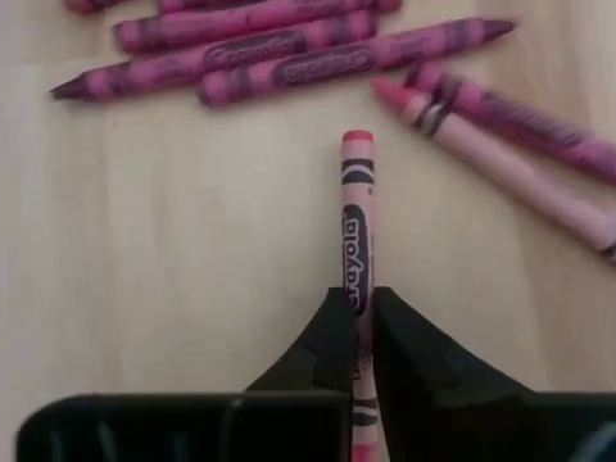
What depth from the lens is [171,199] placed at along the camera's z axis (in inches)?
4.39

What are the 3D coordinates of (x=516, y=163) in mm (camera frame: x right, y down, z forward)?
(55, -18, 106)

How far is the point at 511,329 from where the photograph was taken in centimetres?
10.4

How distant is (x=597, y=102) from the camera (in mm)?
110

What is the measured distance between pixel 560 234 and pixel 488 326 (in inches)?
1.23

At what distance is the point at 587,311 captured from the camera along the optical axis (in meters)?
0.10

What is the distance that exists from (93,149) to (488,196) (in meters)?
0.11

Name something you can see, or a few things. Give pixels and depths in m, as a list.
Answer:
- wrapped shaft [358,276]: 0.098 m
- pink crayon [356,218]: 0.100 m

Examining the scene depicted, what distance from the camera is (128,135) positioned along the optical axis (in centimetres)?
11.4

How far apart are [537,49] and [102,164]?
0.12m

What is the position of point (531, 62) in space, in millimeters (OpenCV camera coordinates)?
(62, -47, 112)

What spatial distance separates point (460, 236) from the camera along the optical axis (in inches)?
4.23

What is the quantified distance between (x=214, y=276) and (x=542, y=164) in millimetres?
92

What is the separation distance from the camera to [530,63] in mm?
112

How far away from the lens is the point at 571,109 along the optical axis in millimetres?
110
